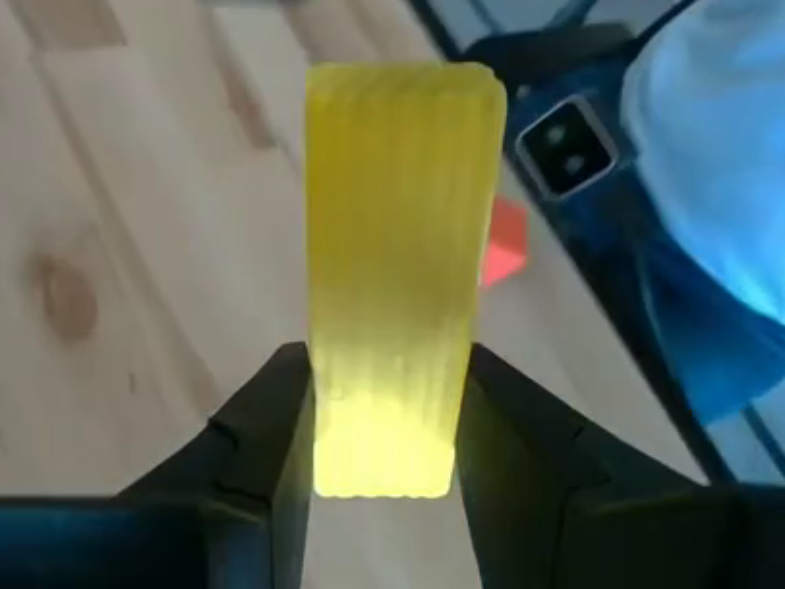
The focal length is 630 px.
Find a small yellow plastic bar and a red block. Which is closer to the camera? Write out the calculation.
Small yellow plastic bar: at (405, 120), depth: about 7.7 cm
Red block: at (507, 232), depth: about 29.4 cm
Depths: 7.7 < 29.4
Closer to the camera: small yellow plastic bar
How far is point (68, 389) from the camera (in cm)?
19.7
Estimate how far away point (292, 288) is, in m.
0.251
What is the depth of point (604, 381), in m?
0.311
